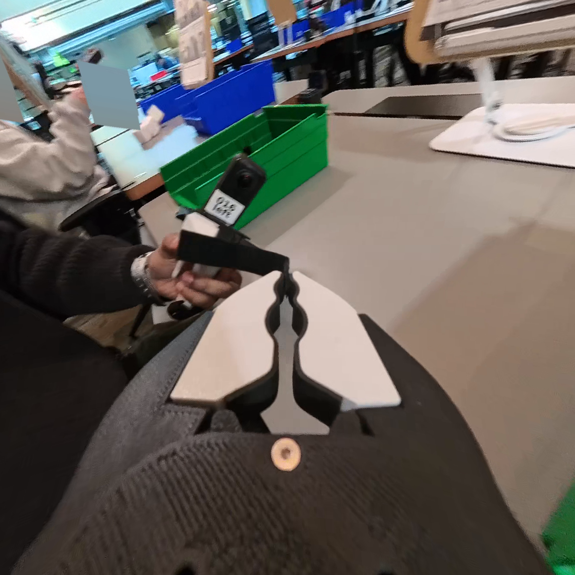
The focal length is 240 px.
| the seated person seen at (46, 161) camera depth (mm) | 748 |
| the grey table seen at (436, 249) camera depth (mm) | 285 |
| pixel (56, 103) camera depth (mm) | 723 |
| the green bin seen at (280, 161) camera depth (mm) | 419 |
